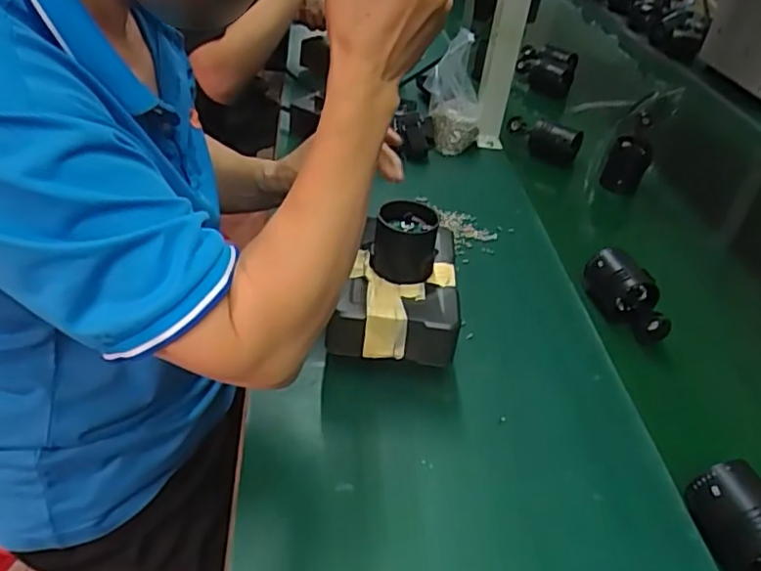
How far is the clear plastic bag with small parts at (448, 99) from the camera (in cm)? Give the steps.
Edges: (451, 39), (459, 154)
Physical size ~ 17.0 cm
Apparent size = sqrt((459 - 451)**2 + (154 - 39)**2) = 115 px
Focal length ~ 640 px
Depth = focal length * physical size / apparent size = 640 * 17.0 / 115 = 94.6 cm
